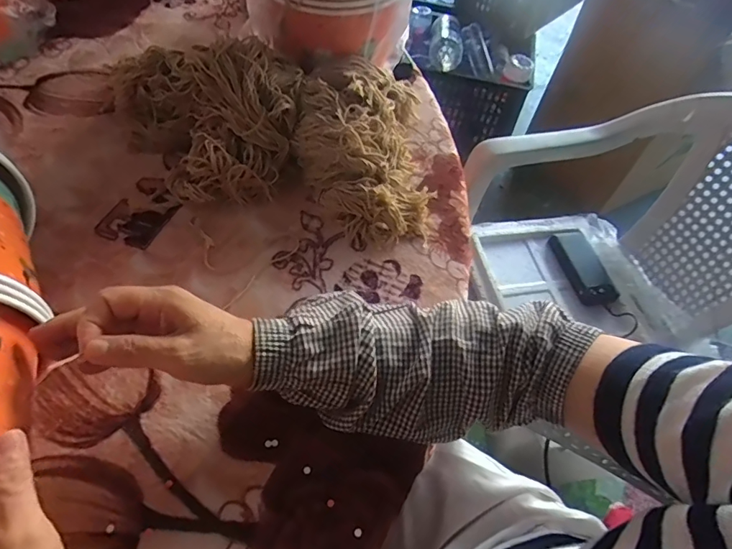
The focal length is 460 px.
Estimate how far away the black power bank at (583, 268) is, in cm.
86.0
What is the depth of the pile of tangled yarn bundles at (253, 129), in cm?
48.5
